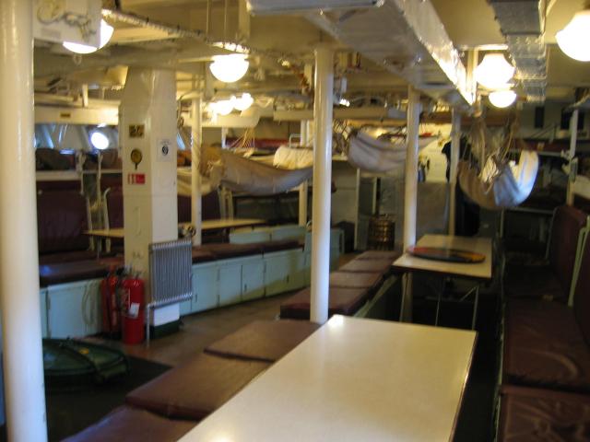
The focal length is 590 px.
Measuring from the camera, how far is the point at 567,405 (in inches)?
119

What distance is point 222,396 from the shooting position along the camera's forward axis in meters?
2.88

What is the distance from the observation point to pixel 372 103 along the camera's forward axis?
378 inches

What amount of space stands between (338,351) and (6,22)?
205 cm

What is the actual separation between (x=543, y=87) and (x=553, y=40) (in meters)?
1.22

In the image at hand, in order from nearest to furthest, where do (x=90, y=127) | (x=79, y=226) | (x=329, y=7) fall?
(x=329, y=7), (x=79, y=226), (x=90, y=127)

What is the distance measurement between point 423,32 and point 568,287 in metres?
3.48

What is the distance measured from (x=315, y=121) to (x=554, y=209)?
4859 mm

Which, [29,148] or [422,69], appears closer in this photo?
[29,148]

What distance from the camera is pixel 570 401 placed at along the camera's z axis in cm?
308

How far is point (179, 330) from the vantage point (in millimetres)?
6203

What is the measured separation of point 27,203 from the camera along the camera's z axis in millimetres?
2523

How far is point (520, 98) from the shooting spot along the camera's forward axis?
7562mm

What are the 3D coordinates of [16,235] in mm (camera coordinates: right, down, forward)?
(-1194, 61, 2510)

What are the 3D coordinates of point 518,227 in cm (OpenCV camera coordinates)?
(372, 12, 976)

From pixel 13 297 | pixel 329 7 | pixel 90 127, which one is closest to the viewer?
pixel 329 7

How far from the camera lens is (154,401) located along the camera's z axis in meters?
2.88

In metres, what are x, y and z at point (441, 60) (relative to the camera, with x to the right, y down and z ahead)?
(0.87, -0.96, 3.50)

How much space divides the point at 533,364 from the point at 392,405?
5.70 ft

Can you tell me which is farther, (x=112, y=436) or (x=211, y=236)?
(x=211, y=236)

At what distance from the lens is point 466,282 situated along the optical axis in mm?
7656

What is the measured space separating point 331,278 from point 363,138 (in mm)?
1911
